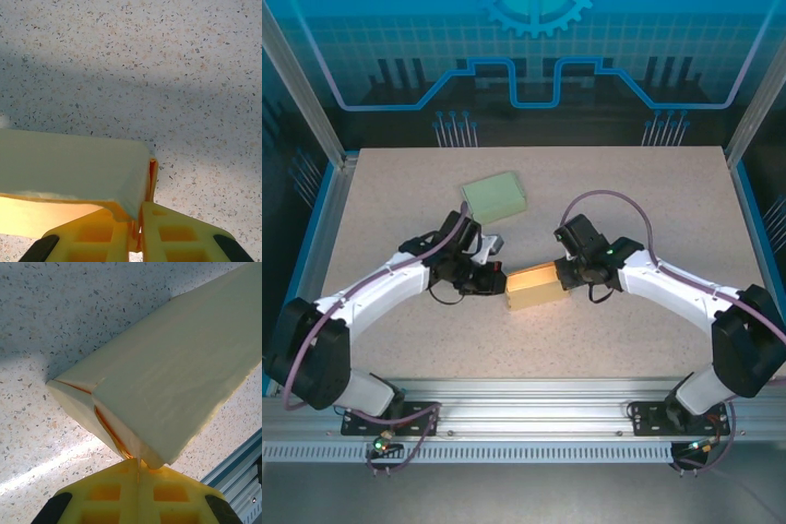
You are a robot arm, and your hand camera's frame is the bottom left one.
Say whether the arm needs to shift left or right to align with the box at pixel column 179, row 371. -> Hmm, right.
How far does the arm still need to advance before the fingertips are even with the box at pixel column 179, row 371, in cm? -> Approximately 2.0 centimetres.
